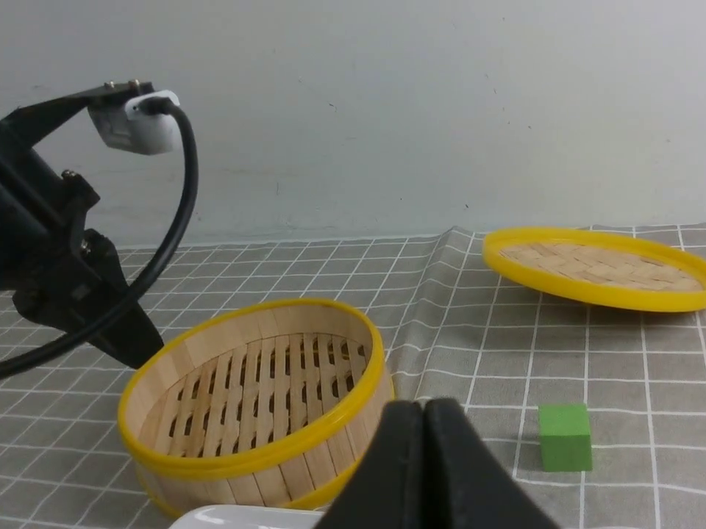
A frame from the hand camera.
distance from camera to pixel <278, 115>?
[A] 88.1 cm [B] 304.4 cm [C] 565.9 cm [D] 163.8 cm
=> [A]
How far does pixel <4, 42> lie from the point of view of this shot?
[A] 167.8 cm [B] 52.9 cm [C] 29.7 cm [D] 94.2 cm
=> [D]
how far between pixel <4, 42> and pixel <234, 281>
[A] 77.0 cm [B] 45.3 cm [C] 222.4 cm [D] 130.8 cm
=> [B]
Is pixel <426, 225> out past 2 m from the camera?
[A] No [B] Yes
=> [A]
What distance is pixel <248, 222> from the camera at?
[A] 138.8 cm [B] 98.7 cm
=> [B]
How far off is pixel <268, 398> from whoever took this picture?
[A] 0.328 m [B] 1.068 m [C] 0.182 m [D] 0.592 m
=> [D]
